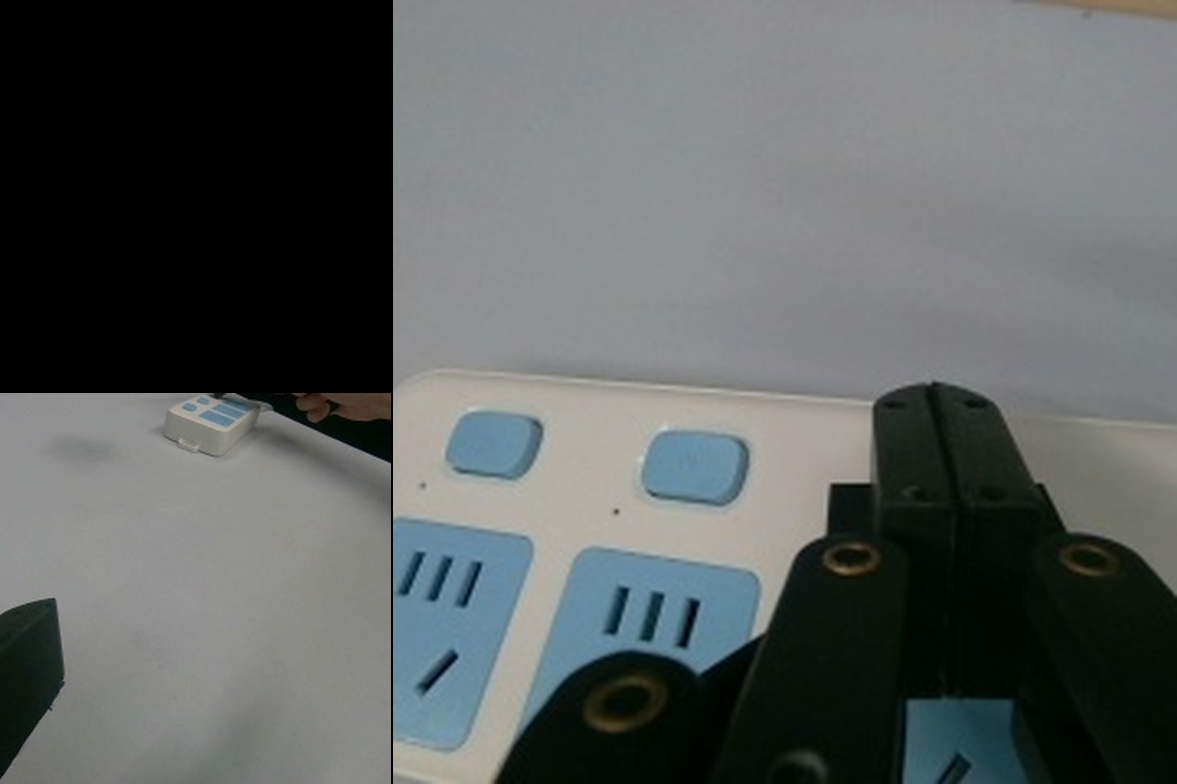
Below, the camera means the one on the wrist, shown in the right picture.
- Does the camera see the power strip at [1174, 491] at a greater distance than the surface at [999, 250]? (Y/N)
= N.
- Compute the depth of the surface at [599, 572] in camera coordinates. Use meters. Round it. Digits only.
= 0.12
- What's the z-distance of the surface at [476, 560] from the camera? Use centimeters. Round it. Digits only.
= 13
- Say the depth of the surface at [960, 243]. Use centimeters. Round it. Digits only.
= 16
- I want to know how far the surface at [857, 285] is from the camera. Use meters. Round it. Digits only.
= 0.16
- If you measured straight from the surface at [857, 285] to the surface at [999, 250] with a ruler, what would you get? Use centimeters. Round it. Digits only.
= 3
